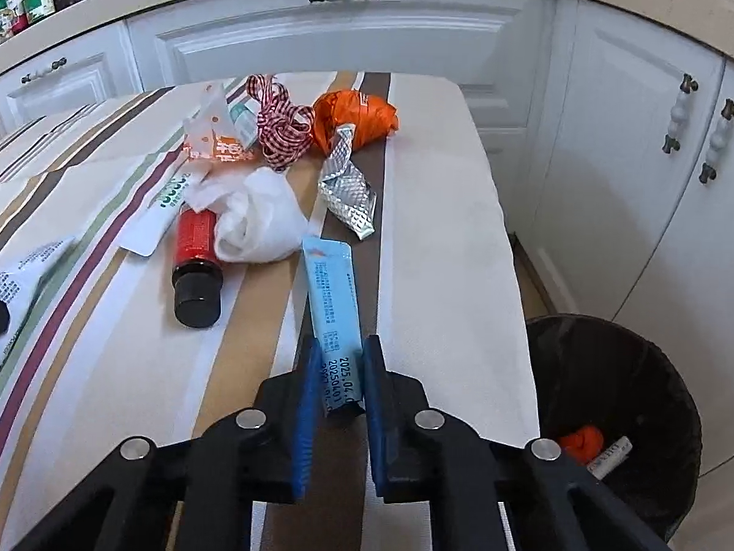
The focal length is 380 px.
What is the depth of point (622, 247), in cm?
51.8
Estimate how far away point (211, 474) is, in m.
0.061
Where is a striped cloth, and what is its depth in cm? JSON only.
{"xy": [101, 366], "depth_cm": 13.6}
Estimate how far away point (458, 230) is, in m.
0.187
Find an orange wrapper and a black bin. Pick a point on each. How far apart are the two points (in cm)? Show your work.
Orange wrapper: at (373, 117), depth ≈ 23.5 cm
Black bin: at (594, 371), depth ≈ 34.1 cm
Difference in the image plane ≈ 34.3 cm
Depth difference = 34.1 − 23.5 = 10.6 cm
Straight-line distance = √(difference in the image plane² + depth difference²) = √(34.3² + 10.6²) = 35.9 cm
